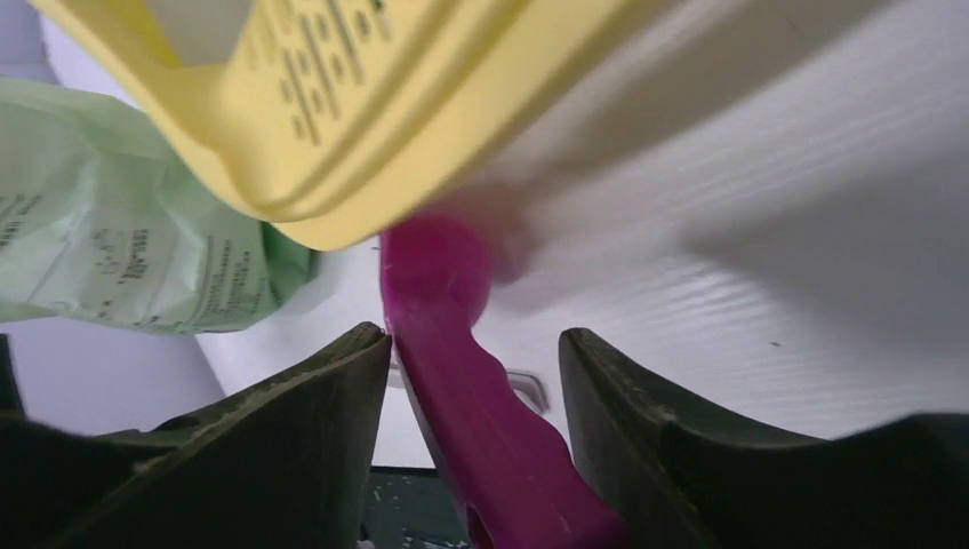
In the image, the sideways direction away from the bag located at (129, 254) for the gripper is right.
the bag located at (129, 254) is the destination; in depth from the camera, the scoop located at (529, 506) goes farther
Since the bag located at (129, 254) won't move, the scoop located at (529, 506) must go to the left in the image to meet it.
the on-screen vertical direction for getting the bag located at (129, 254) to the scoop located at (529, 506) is down
